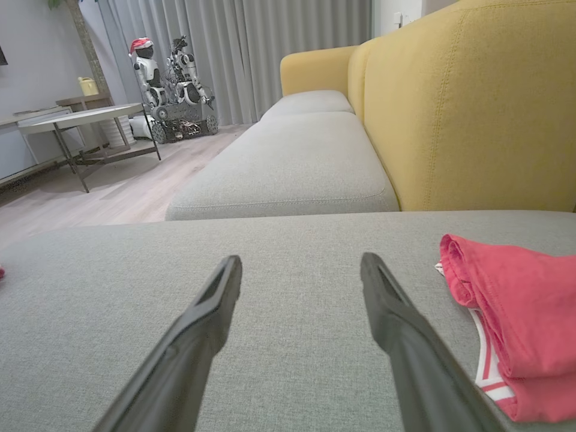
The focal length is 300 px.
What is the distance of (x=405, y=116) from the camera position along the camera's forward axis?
2.091ft

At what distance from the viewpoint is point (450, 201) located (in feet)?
1.834

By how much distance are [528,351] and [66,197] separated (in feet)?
8.137

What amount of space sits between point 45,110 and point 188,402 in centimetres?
319.3

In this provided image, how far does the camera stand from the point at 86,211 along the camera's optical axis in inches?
67.63

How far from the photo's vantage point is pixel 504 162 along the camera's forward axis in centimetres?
50.8

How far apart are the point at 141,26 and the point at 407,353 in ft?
14.707

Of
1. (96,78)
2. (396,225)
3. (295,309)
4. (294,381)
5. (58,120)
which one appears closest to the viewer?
(294,381)

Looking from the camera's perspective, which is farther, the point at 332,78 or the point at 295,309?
the point at 332,78

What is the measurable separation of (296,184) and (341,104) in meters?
1.425

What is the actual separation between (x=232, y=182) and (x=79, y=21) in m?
3.469

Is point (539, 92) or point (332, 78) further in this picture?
point (332, 78)

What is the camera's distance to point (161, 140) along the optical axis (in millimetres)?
3282

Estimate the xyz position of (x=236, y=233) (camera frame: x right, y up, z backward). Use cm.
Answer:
(-7.9, -2.8, -45.4)

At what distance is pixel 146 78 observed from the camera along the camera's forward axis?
3467 millimetres

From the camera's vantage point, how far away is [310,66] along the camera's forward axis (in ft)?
8.963

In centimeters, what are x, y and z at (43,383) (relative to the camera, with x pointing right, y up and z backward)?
(-22.0, -15.0, -25.1)

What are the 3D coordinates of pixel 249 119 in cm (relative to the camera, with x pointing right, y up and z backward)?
(-48.0, 122.1, -386.8)

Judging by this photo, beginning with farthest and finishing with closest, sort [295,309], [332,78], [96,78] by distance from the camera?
1. [96,78]
2. [332,78]
3. [295,309]

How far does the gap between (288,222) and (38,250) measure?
0.433m

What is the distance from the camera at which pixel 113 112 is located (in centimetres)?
205.5

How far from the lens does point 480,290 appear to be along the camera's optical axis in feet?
0.792

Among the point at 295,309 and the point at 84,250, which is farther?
the point at 84,250
